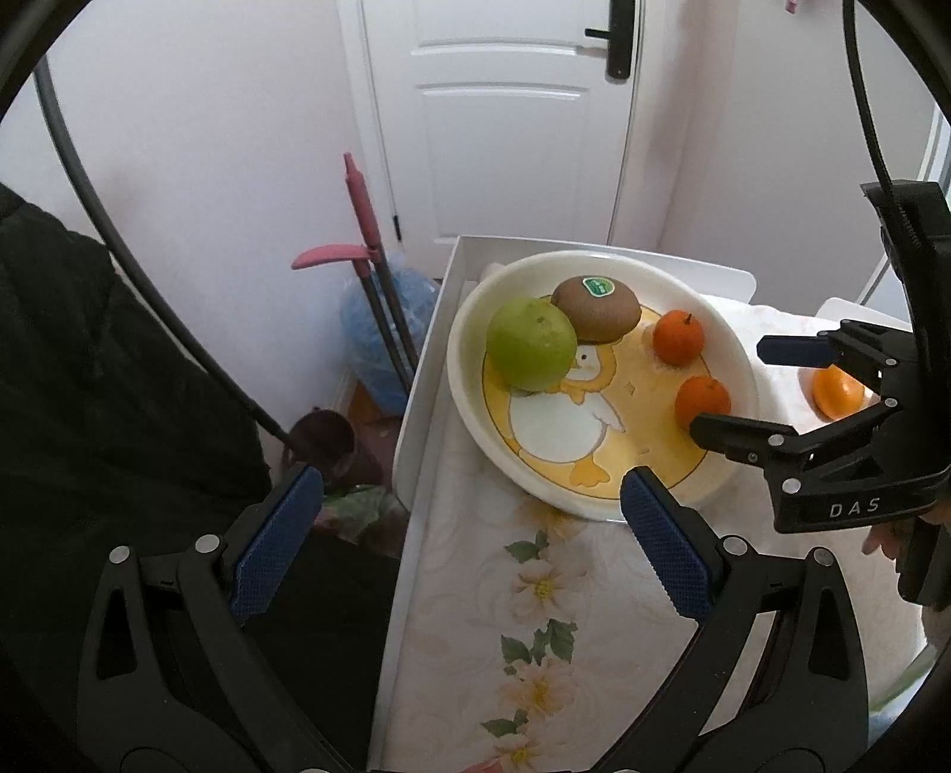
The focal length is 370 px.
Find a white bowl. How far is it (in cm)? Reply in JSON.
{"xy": [743, 381], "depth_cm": 19.1}
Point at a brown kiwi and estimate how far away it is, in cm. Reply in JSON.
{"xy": [596, 310], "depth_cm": 21.8}
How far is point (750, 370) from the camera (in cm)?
19.0
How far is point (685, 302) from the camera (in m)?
0.238
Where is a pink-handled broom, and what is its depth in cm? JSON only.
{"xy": [372, 250], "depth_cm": 40.6}
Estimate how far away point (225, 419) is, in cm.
34.4
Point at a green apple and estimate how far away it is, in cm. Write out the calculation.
Location: (531, 343)
Edges: (530, 297), (532, 393)
Size in the image = √((532 - 530)² + (393 - 297)²) = 96 px
Real size ≈ 5.3 cm
Depth = focal length × real size / size in the image = 370 × 5.3 / 96 = 20.4 cm
